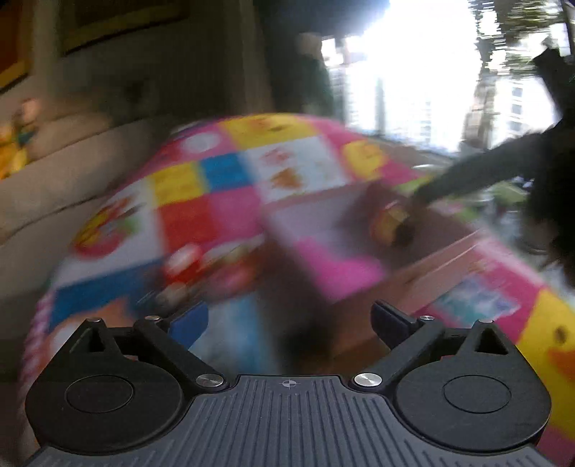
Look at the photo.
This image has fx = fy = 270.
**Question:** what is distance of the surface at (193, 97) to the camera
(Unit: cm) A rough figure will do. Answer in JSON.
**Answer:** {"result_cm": 111}

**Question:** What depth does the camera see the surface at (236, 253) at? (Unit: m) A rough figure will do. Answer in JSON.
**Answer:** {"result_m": 0.29}

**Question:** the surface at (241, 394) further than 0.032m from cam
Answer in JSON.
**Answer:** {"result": true}

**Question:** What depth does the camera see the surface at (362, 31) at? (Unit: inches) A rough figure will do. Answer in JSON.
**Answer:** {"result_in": 57}

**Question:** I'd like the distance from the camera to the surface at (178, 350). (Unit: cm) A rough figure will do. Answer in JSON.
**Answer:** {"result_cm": 7}

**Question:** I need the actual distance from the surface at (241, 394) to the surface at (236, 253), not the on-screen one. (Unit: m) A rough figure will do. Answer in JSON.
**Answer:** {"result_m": 0.24}

